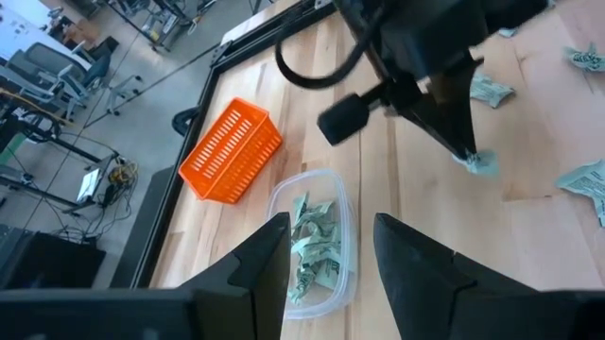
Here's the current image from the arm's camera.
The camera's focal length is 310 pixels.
How long is a straight line from the fingertips to the pale green packet at pixel (582,182) (cm)? A rough figure will do. Return JSON.
Answer:
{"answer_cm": 23}
